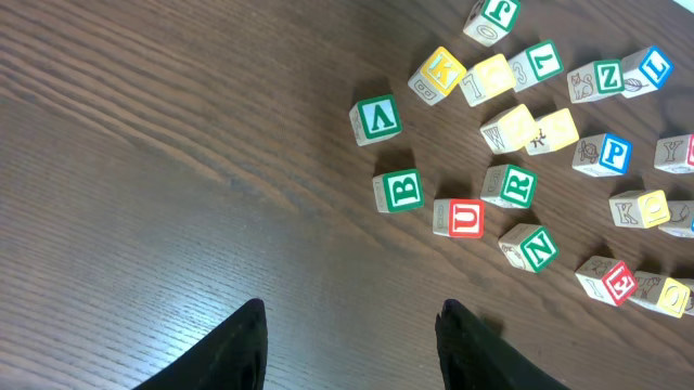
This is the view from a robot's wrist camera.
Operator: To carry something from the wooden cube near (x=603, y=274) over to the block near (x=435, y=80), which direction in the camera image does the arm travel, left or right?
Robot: left
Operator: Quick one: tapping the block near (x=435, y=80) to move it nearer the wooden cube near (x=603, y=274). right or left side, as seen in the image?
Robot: left
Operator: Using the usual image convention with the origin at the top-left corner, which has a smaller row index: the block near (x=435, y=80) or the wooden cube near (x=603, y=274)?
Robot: the block
